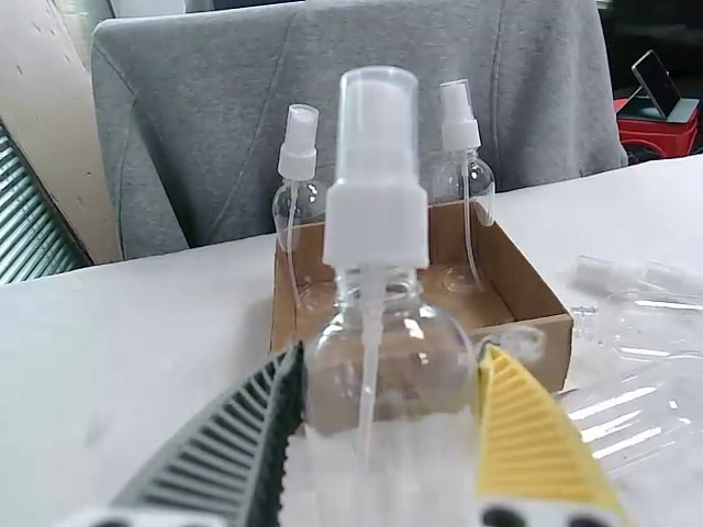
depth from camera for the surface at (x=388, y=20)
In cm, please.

44.3

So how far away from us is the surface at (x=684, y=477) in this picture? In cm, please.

23.5

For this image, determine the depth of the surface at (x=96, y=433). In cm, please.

33.1

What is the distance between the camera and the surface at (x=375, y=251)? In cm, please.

9.7

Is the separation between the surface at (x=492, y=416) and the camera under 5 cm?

no

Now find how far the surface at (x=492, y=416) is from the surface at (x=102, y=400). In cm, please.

33.6

